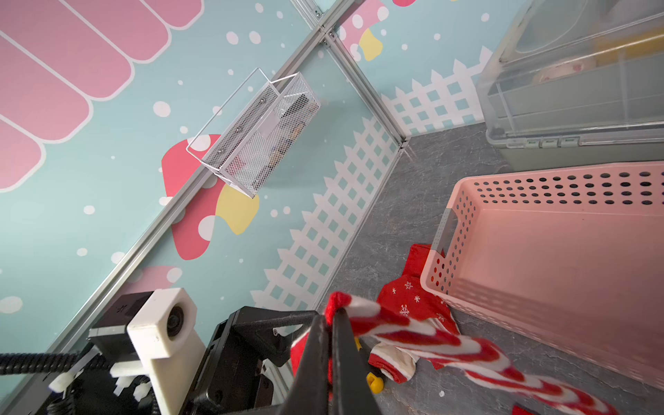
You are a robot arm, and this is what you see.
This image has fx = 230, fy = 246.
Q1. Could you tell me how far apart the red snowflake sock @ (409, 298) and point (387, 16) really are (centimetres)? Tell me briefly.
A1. approx 60.9 cm

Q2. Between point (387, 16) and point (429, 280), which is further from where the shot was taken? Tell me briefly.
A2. I'd go with point (387, 16).

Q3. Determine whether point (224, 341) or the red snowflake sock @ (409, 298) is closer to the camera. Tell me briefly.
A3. The nearer one is point (224, 341).

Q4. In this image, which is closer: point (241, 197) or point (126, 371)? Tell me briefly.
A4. Point (126, 371) is in front.

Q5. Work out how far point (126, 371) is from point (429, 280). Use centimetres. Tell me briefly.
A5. About 37.0 cm apart.

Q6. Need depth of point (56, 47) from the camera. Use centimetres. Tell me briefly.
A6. 41.3 cm, roughly.

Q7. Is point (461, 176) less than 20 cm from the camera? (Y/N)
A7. N.

